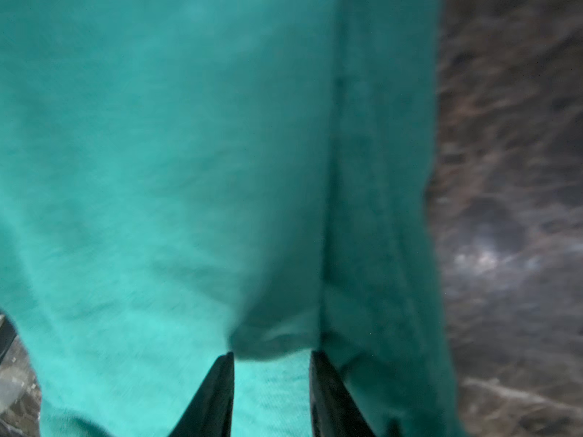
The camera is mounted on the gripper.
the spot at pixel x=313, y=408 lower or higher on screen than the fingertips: lower
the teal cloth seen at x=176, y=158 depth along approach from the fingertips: 0.011 metres
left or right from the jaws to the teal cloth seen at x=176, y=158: left
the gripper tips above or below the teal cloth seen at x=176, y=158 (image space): below
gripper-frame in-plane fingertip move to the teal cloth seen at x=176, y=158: left: 0.028 metres; up: 0.071 metres
